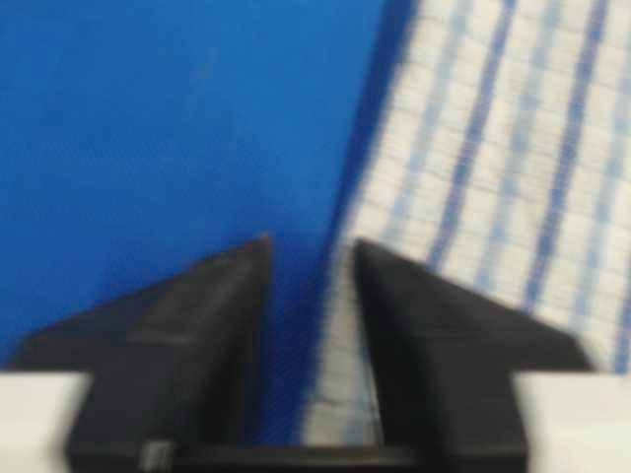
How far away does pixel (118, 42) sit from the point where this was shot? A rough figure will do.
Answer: 17 centimeters
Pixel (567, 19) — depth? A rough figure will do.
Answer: 18 centimeters
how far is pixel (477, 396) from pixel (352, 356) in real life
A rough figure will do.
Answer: 7 centimeters
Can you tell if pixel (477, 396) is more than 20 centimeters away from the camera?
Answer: No
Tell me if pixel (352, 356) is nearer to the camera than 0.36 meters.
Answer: Yes
